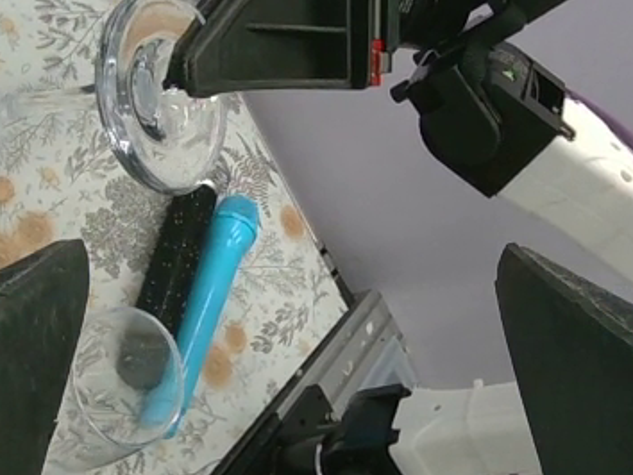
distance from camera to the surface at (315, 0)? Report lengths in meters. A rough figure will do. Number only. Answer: 0.28
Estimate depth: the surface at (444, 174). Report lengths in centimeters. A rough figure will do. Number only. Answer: 79
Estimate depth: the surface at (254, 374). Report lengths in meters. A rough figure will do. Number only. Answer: 0.67
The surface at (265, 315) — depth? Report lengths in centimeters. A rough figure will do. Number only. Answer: 71
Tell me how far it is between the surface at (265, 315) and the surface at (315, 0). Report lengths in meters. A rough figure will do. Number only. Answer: 0.47
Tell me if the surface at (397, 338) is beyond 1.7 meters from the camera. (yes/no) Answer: No
